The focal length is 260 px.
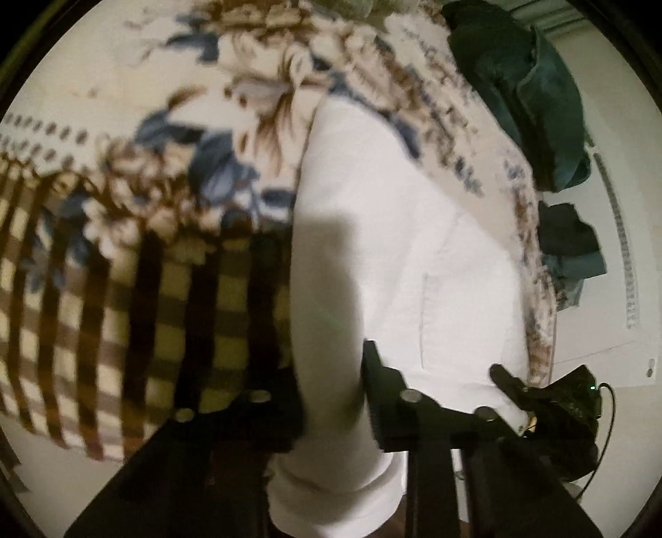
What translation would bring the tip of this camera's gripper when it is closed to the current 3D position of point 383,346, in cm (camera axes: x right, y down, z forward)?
(3.4, 0.9, 3.2)

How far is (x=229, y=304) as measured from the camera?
125mm

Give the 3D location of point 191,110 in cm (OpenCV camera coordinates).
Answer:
(-9.2, -11.0, 11.7)

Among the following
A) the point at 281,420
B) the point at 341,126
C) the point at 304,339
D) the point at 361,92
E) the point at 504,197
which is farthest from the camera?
the point at 504,197

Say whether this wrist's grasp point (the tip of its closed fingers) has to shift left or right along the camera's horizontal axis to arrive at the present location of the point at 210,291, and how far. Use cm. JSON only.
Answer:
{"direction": "left", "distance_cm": 6.4}

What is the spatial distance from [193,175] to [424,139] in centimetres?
23.8

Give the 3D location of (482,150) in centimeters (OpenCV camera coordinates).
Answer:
(25.4, -22.3, 33.5)

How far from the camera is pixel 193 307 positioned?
0.376 ft

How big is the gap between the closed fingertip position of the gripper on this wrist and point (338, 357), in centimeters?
2.8

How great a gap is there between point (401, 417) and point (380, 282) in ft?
0.310

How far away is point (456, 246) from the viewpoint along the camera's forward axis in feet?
0.723

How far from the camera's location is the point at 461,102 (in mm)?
338

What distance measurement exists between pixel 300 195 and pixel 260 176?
29mm

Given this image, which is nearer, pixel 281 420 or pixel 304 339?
pixel 281 420

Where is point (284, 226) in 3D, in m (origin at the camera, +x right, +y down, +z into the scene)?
(-0.029, -0.032, 0.146)

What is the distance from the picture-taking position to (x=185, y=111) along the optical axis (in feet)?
0.376

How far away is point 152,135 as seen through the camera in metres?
0.104

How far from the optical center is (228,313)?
12.4 centimetres

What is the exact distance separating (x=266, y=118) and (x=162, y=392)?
0.181 metres

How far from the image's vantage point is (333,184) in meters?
0.146

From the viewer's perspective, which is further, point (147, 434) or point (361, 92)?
point (361, 92)

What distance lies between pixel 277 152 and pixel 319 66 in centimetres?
12.1

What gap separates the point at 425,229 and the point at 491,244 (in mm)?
133

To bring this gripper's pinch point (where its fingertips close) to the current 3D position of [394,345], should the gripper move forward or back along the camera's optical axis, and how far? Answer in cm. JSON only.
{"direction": "forward", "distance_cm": 3.8}

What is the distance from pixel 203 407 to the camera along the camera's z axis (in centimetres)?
10.9

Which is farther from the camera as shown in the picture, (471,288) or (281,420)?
(471,288)

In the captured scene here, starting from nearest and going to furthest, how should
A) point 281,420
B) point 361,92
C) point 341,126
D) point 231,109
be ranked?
1. point 281,420
2. point 231,109
3. point 341,126
4. point 361,92
